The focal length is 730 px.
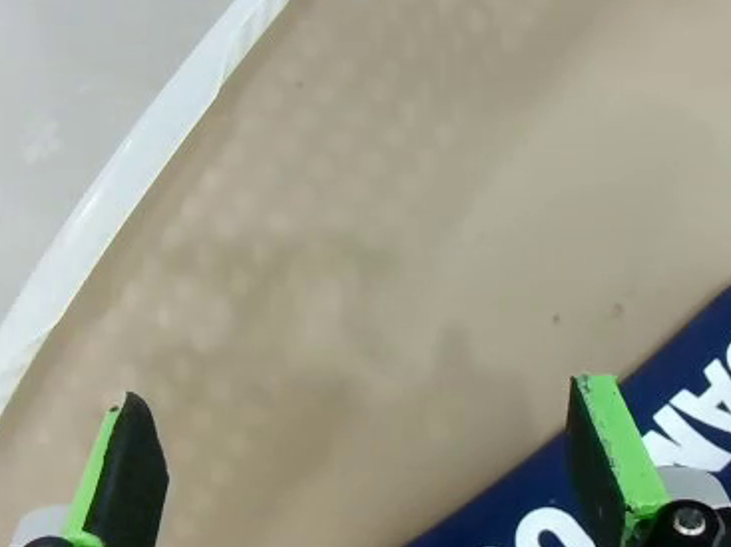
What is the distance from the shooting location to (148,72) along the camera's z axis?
25.9 centimetres

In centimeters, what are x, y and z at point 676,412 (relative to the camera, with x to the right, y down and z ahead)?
(10.6, 4.9, 23.1)

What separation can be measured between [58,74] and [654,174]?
0.751 ft

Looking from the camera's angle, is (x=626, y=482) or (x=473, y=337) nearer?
(x=626, y=482)

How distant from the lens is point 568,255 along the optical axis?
0.836 feet

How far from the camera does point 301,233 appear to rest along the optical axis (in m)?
0.27

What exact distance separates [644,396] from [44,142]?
23.7 centimetres

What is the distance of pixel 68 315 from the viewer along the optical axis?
27.2 cm

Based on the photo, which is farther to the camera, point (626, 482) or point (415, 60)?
point (415, 60)

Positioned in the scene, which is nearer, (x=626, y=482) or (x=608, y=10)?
(x=626, y=482)

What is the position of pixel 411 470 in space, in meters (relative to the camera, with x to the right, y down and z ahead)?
(0.016, 0.070, 0.252)

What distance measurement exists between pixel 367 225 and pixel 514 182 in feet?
0.18

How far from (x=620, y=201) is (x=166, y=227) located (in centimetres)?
17.1

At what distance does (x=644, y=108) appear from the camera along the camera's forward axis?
10.16 inches

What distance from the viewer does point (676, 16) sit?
26.1 centimetres

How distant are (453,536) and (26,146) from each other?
209 mm

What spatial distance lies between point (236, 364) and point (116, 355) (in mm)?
48

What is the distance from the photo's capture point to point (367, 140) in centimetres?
26.8

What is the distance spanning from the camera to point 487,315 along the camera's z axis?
0.26 meters

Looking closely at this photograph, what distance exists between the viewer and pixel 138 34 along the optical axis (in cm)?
25.9

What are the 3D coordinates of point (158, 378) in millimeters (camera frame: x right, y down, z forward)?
(-78, 40, 265)
